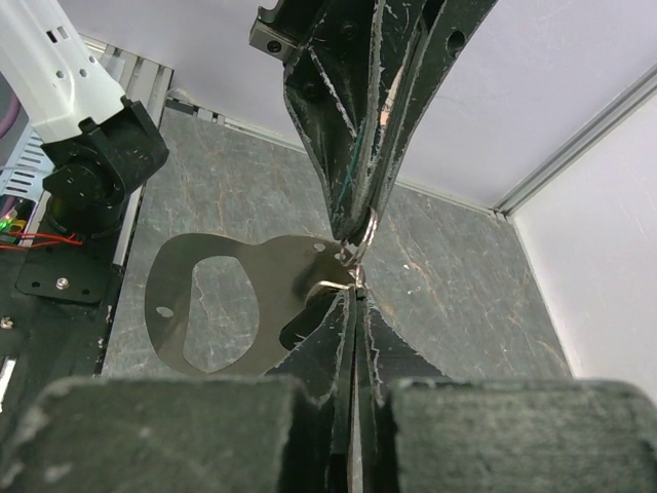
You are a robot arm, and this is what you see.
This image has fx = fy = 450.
What's the range from the camera to pixel (208, 154)? Give it in cm.
62.8
Distance, pixel (570, 148) to pixel (208, 154)? Give it in cm.
67.6
What's the straight distance from pixel (90, 350) over to pixel (484, 431)? Give it in cm.
45.6
i need the depth for pixel (208, 306)
Give it in cm.
49.5
I want to know how far pixel (570, 148) is from the camera. Give it in cm.
83.6
Hey, which is nearer the camera, pixel (450, 251) or pixel (90, 350)?
pixel (90, 350)
Let me know the depth of pixel (322, 144). Give it in cm.
18.0
